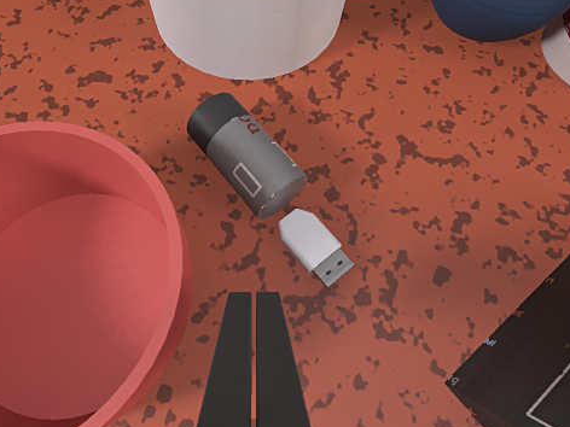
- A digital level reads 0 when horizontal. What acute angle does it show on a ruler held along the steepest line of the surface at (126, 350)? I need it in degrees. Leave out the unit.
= 0
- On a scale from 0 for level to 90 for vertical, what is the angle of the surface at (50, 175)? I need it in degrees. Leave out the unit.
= 84
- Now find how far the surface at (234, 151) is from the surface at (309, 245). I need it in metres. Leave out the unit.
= 0.05
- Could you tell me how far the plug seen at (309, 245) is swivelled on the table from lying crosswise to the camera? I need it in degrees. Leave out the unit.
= 50
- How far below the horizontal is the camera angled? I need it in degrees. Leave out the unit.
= 70
